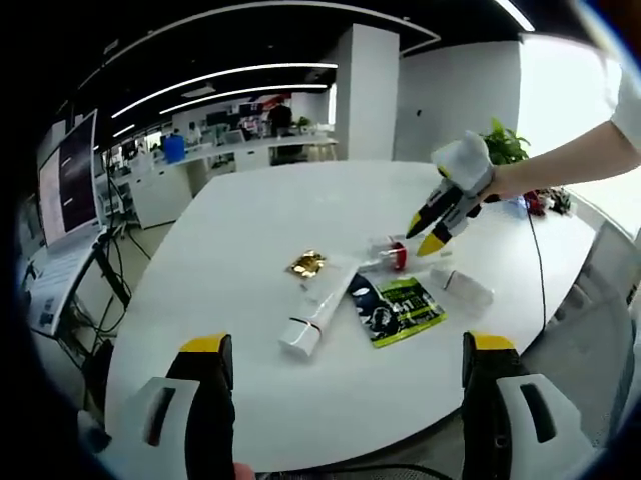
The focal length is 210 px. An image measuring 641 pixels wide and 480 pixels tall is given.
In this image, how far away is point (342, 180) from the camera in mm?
814

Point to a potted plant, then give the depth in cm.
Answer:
(506, 145), 69.0 cm

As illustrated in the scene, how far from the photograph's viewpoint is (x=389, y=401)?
0.176 meters

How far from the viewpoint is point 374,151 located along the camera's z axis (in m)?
2.782

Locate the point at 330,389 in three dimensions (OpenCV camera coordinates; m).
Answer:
(-0.012, 0.154, 0.190)

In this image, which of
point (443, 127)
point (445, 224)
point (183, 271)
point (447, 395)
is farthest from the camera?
point (443, 127)

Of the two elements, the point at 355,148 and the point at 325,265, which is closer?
the point at 325,265

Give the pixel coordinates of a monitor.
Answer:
(70, 180)

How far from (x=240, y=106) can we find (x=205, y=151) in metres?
2.314

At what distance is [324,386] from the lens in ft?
0.630

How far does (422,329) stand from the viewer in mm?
255

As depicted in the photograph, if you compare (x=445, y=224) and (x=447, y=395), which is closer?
(x=447, y=395)

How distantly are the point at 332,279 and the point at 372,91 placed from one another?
2.878m

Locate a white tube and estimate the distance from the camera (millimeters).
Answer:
(310, 320), 236 millimeters

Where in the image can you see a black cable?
[540,265]

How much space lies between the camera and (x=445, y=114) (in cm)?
228.5

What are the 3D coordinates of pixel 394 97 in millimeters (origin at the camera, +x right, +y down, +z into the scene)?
(728, -2065, 2350)

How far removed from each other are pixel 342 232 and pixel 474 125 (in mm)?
2674

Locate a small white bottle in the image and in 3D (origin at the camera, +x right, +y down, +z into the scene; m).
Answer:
(466,290), at (0.200, 0.071, 0.294)

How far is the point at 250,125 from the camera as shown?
156.13 inches

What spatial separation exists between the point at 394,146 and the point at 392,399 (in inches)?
149.38

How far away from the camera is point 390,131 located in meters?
2.667

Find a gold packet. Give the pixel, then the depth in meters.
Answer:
(305,265), 0.364 meters
